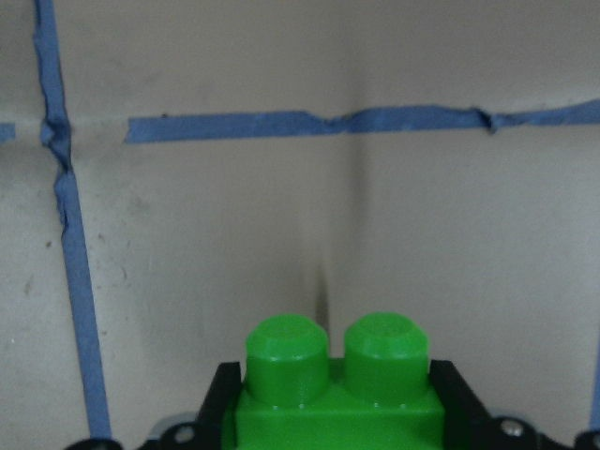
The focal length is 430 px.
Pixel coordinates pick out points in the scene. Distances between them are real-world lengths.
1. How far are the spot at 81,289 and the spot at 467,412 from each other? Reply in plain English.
16.4 centimetres or so.
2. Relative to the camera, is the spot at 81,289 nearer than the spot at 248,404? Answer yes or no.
No
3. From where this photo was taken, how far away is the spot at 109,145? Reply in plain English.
Its depth is about 18.0 centimetres.
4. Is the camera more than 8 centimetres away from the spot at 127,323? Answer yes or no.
Yes
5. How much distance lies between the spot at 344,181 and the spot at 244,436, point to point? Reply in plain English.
Roughly 10.4 centimetres.
